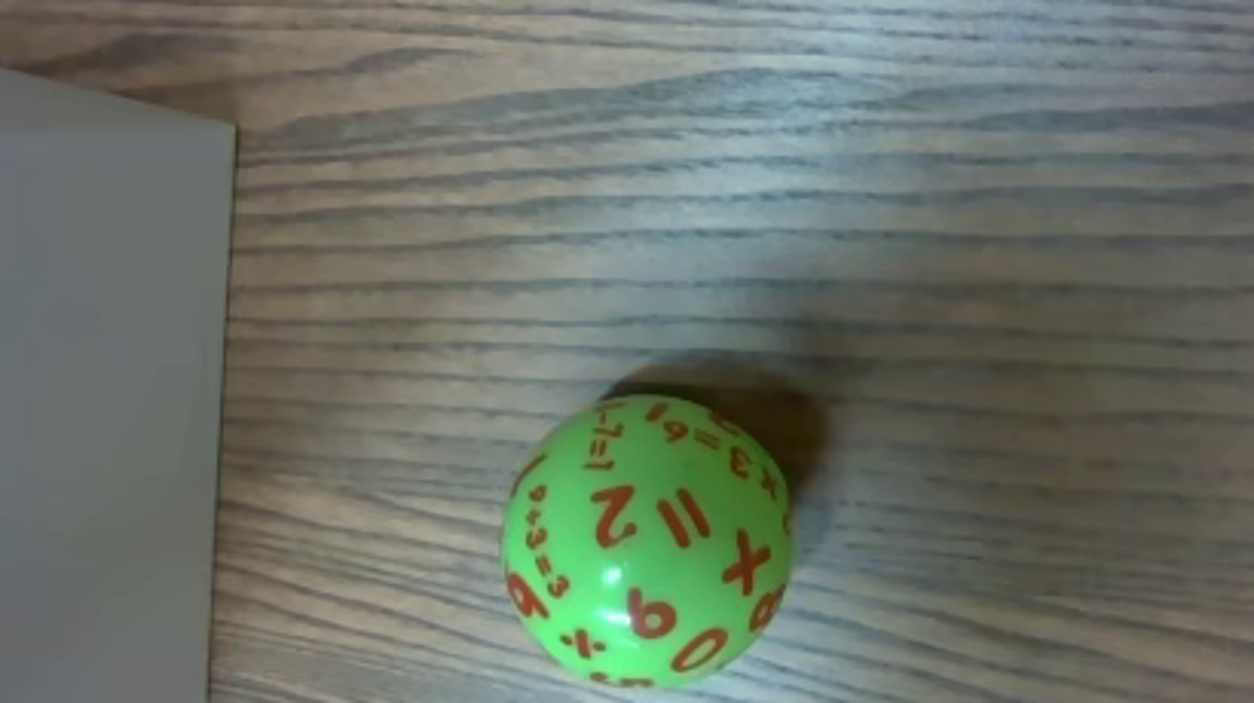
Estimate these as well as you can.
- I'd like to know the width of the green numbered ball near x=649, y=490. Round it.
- 6 centimeters
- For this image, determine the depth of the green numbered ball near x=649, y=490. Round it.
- 20 centimeters
